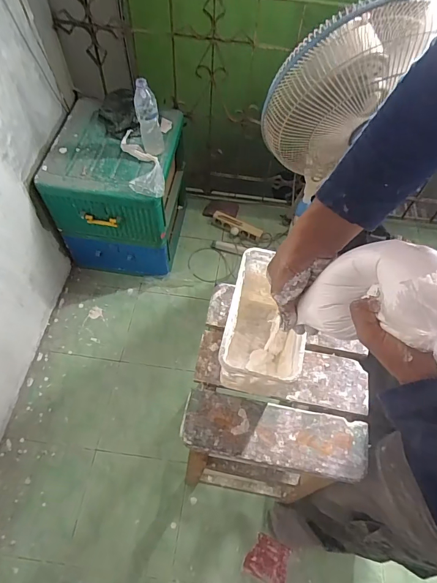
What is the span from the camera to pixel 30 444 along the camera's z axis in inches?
46.17

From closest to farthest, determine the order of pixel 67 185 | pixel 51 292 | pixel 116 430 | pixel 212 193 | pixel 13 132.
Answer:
1. pixel 13 132
2. pixel 67 185
3. pixel 116 430
4. pixel 51 292
5. pixel 212 193

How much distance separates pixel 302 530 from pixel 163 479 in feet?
1.44

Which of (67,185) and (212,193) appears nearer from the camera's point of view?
(67,185)

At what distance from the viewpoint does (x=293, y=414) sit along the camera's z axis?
596mm

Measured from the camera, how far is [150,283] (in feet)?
4.85

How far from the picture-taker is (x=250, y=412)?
59.4cm

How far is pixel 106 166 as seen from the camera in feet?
3.81

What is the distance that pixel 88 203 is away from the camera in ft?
3.79

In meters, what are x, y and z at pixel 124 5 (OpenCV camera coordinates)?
(-0.268, -0.814, 1.053)

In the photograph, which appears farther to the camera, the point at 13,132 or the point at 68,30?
the point at 68,30

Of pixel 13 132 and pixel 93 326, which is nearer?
pixel 13 132

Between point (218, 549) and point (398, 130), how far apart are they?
3.852 ft

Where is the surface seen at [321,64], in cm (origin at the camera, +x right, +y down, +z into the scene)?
(17.2, -38.0, 61.9)

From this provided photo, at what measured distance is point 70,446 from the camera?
1.19 metres

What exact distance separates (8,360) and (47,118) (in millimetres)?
774

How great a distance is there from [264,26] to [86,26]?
1.747ft

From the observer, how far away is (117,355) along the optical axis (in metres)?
1.34

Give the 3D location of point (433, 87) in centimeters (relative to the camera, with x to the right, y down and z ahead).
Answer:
(19.5, -18.5, 33.6)

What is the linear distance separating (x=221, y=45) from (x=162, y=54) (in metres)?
0.19

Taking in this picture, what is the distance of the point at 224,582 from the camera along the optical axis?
1.04m

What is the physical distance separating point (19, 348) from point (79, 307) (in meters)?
0.27

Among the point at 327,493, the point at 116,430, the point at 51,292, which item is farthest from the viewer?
the point at 51,292
